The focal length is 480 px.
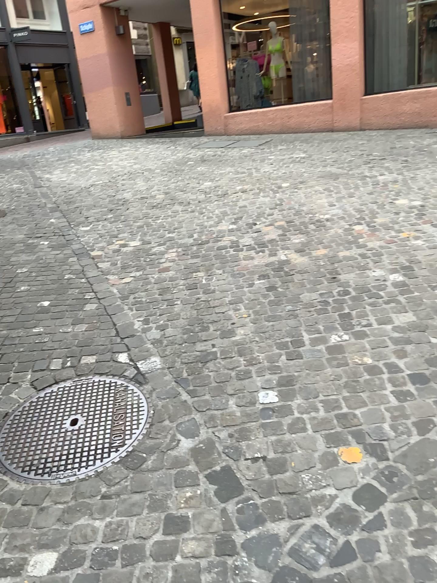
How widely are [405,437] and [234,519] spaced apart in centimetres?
76

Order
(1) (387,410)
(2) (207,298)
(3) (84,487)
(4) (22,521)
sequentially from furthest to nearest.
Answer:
(2) (207,298) → (1) (387,410) → (3) (84,487) → (4) (22,521)

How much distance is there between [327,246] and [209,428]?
215cm

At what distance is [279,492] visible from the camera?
178cm

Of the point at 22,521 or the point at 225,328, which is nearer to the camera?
the point at 22,521

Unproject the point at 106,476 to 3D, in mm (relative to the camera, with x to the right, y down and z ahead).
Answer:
(-442, 762, 1929)

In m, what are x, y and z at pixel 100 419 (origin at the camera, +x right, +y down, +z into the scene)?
(-0.54, 0.62, 2.24)

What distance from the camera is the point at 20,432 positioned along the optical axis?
2.21 metres

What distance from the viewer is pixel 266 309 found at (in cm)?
300

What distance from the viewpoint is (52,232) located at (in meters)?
4.92

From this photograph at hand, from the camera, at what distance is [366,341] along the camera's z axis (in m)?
2.56

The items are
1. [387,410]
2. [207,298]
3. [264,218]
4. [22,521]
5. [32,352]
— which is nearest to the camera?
[22,521]

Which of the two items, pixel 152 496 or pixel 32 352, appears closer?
pixel 152 496

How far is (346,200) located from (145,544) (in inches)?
155

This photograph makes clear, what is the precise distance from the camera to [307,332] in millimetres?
2713

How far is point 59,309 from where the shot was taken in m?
3.32

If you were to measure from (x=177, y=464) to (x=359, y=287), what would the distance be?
175 cm

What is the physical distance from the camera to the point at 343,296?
9.98 ft

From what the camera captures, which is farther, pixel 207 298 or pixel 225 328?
pixel 207 298

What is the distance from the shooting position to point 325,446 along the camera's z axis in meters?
1.94

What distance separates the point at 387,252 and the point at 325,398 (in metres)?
1.73

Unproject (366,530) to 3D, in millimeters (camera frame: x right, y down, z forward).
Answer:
(490, 807, 1587)

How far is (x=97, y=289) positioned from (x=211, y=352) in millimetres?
1315
